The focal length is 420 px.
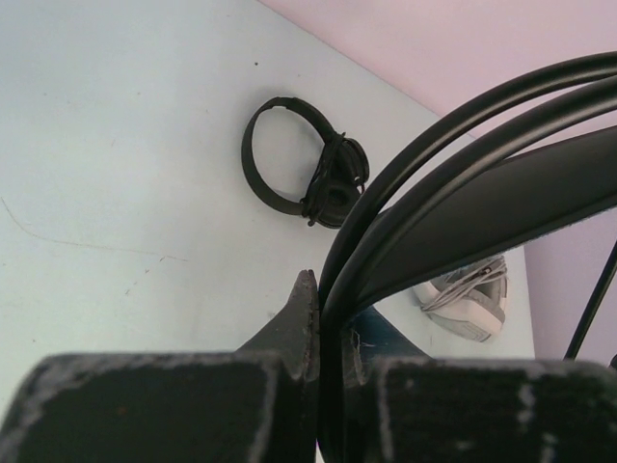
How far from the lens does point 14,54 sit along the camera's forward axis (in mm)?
402

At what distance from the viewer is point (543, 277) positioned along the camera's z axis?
85.7 cm

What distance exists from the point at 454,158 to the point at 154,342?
388 mm

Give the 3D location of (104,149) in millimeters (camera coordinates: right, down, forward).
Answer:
(-201, -81, 426)

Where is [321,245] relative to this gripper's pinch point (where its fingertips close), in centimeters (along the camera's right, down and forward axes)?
(0.9, 0.1, 40.3)

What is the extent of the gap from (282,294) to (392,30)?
432 mm

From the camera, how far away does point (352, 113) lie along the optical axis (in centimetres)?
65.1

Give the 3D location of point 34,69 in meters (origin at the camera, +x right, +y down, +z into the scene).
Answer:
(-0.257, -0.152, 0.407)

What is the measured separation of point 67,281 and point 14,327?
5.1 cm

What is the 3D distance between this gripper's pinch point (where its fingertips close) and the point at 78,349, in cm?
31.6

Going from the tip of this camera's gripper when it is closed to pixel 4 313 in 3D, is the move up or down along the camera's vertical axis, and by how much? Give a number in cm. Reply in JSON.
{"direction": "down", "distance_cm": 4.8}

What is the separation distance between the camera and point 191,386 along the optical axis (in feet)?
0.11

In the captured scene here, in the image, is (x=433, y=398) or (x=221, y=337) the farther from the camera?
(x=221, y=337)

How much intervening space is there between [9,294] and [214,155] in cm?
23.9

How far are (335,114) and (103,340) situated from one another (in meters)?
0.43

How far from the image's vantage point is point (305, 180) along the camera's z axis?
0.56 m

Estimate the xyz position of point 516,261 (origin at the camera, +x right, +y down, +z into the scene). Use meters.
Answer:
(0.436, 0.064, 0.836)

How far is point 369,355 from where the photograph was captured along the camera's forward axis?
0.255ft

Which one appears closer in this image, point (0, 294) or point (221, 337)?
point (0, 294)

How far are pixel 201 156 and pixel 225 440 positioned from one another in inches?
18.89

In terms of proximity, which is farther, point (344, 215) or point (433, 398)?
point (344, 215)

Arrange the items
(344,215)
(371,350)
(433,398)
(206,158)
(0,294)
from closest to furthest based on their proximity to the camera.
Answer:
(433,398) → (371,350) → (0,294) → (206,158) → (344,215)

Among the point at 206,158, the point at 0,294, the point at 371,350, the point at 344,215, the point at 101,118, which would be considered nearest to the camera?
the point at 371,350

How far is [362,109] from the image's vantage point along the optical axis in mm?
668

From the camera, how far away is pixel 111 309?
393 mm

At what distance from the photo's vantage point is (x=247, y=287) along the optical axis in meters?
0.48

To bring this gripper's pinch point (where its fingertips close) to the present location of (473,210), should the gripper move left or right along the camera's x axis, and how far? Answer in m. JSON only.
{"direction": "right", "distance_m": 0.027}
